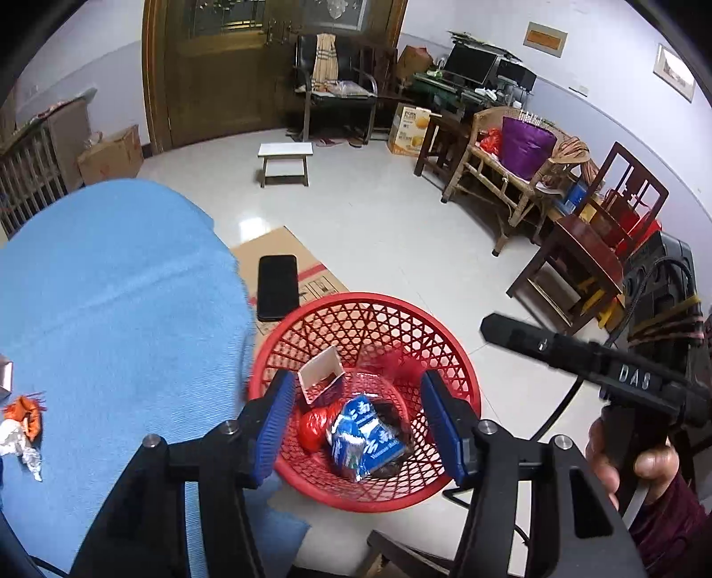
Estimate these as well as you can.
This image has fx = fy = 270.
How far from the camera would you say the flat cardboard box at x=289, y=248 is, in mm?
526 mm.
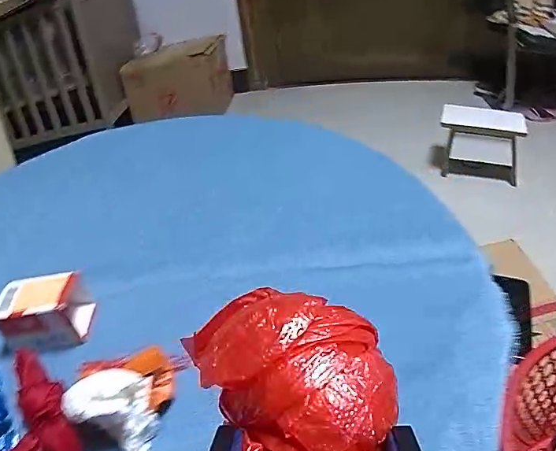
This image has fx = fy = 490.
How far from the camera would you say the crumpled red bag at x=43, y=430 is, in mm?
268 mm.
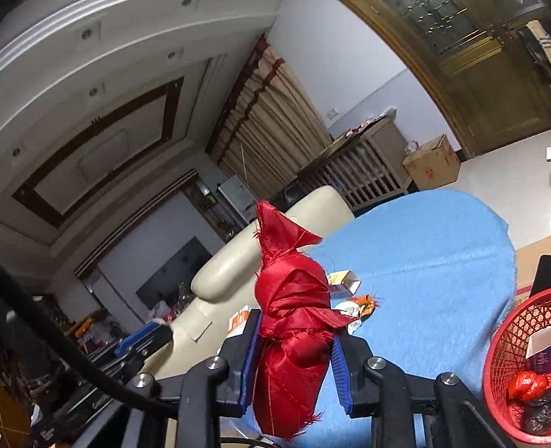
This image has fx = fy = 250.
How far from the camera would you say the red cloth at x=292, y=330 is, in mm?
100 mm.
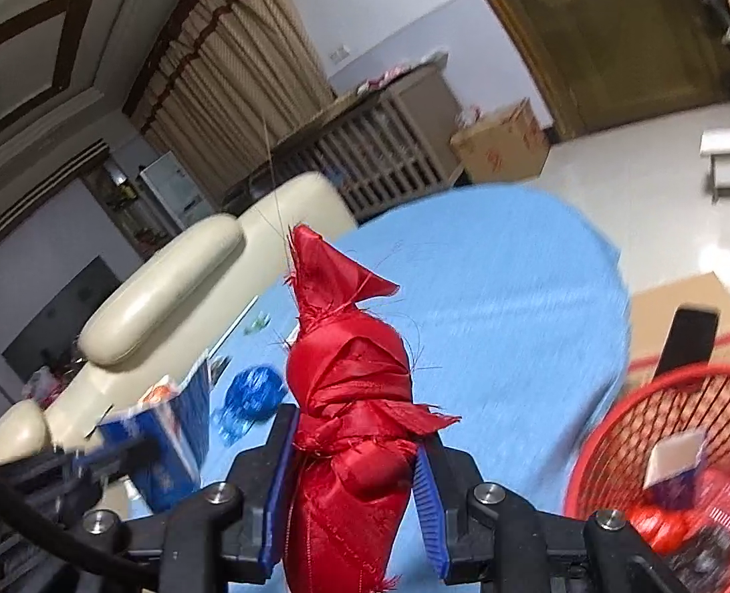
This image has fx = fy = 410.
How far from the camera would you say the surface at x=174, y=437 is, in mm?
203 mm.
